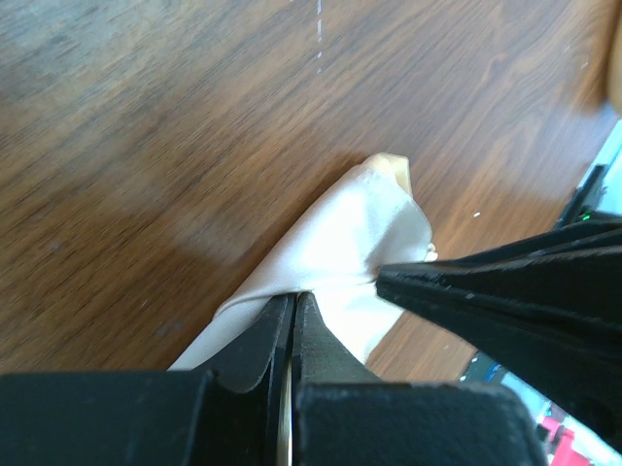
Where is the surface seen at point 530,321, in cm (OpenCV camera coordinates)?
(5.4, 2.2, 9.5)

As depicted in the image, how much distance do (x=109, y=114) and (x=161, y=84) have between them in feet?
0.053

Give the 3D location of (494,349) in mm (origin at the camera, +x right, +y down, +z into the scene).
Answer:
(48, 31, 101)

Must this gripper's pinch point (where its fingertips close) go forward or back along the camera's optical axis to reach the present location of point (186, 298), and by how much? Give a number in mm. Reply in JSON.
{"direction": "back", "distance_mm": 22}

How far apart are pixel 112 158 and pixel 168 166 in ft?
0.050

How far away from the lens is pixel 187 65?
0.105 m

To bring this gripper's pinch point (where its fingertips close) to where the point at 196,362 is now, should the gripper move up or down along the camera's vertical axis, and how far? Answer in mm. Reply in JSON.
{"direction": "down", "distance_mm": 19}

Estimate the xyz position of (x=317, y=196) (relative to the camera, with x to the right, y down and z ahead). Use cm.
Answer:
(0.0, -1.6, 15.5)

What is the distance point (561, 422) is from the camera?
84.8 centimetres

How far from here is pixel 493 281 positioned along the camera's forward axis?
0.102m

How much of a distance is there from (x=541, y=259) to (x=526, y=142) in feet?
0.828

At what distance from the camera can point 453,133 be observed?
0.217 m

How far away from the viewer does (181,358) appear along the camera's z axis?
130 mm

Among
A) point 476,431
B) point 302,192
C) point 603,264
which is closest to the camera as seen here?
point 476,431

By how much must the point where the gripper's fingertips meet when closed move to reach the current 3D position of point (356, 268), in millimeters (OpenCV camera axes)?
(24, -11, 4)

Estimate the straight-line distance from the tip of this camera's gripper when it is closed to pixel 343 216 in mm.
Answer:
37

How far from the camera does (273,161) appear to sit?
0.135m

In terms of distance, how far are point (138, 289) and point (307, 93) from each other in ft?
0.288

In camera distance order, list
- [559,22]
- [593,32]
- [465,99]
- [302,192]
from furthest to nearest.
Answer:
[593,32], [559,22], [465,99], [302,192]

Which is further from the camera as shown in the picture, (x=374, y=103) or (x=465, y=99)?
(x=465, y=99)

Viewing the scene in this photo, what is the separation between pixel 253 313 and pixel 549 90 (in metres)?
0.309

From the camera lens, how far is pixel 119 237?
10.6 cm

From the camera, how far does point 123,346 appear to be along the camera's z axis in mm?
115

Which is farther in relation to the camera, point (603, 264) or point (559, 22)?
point (559, 22)

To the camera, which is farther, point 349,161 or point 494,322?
point 349,161

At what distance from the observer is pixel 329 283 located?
146 millimetres

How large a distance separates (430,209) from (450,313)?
4.69 inches
